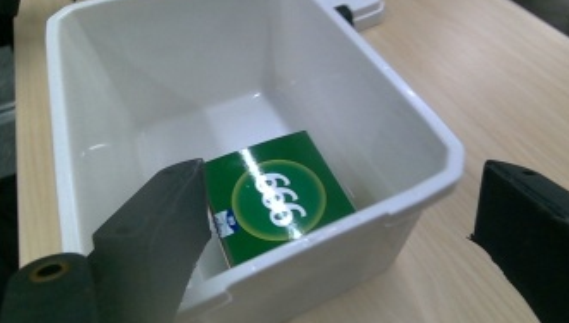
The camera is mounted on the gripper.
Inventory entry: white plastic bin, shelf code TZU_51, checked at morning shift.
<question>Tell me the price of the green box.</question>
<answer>I can't tell the green box's price from this photo.</answer>
<question>How far apart, point to point, are pixel column 251, row 117 and pixel column 279, row 267, in m? A rough figure will do.</question>
<answer>0.23 m</answer>
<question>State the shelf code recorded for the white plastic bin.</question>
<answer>The shelf code is TZU_51.</answer>
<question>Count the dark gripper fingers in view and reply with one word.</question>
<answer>Two</answer>
<question>Kindly provide the distance between the green box at column 279, row 198 and pixel column 36, row 253. (in m) A rough figure will do.</question>
<answer>0.21 m</answer>
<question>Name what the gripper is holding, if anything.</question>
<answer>Nothing, it's open.</answer>
